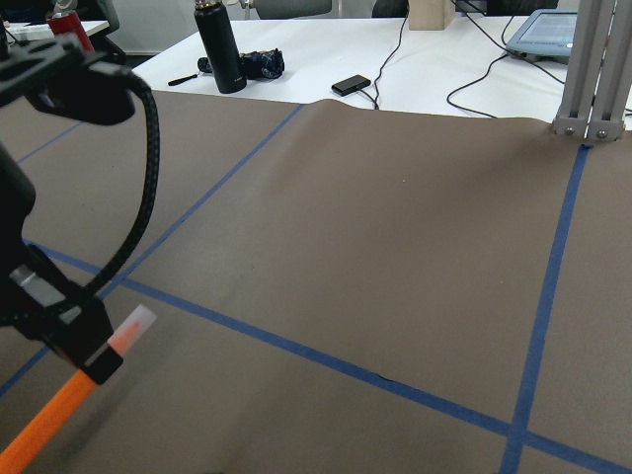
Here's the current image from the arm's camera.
please estimate depth for the surface at (110, 421)
A rough figure will do. 0.37 m
Determine whether the surface at (17, 204) or the surface at (378, 319) is closer to the camera. The surface at (17, 204)
distance camera the surface at (129, 341)
A rough figure will do. 0.31 m
